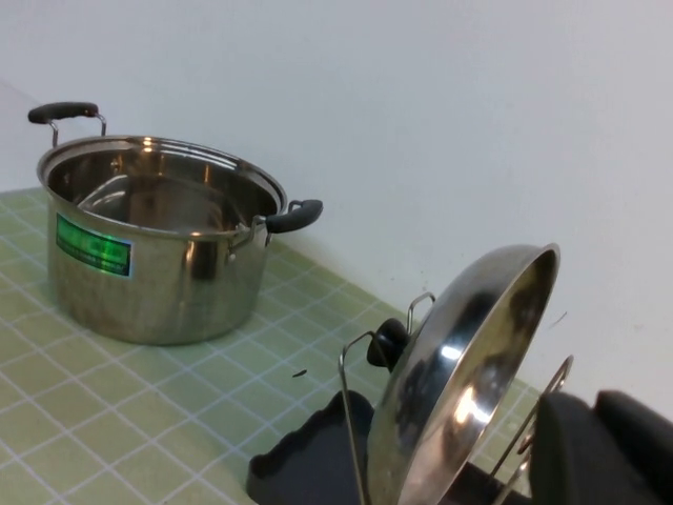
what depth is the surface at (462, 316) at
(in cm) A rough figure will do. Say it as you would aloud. Thirty-two centimetres
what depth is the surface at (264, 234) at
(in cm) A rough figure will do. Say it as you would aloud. Fifty-nine centimetres
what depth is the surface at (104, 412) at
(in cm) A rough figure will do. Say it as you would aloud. Fifty-one centimetres
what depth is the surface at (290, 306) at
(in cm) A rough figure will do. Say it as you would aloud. Seventy centimetres
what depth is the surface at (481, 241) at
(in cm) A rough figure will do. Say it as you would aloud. Sixty-eight centimetres
